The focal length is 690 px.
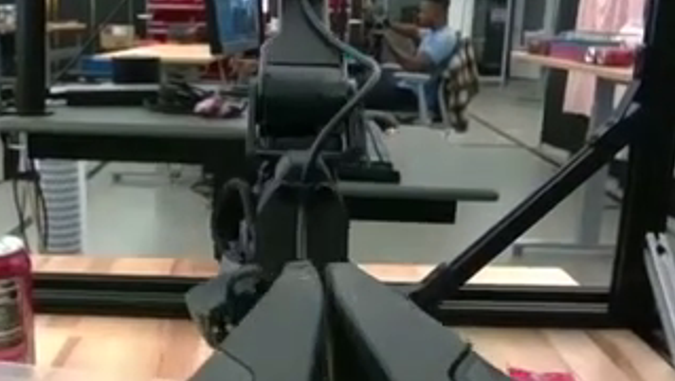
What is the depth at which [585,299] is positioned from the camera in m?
0.790

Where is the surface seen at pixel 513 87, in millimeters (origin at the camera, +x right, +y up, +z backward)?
(1208, 721, -4928)

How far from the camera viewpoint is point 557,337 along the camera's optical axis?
73.1 cm

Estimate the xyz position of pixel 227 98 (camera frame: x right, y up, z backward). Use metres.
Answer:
(-0.193, 0.160, -1.177)

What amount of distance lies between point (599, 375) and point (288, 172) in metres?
0.406

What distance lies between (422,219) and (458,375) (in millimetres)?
1019

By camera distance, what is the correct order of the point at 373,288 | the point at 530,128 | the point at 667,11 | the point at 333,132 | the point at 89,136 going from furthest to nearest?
the point at 530,128 → the point at 89,136 → the point at 667,11 → the point at 333,132 → the point at 373,288

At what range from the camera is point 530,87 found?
4868 millimetres

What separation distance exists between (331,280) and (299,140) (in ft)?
1.226

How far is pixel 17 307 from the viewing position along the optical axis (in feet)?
1.790

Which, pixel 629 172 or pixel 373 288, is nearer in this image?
pixel 373 288

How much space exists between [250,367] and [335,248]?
0.349m

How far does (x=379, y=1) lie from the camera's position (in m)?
4.789

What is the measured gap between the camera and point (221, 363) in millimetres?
72

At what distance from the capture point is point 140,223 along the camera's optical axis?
11.773 ft

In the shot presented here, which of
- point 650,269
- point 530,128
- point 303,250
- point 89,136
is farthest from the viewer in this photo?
point 530,128

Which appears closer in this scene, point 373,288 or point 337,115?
point 373,288

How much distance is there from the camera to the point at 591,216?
359.1cm

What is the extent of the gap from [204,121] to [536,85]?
4.156m

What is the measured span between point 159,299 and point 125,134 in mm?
394

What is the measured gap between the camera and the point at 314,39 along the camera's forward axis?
500 millimetres

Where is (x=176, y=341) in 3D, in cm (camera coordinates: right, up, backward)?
(-16.0, -14.9, -67.0)

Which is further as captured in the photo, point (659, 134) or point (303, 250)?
point (659, 134)
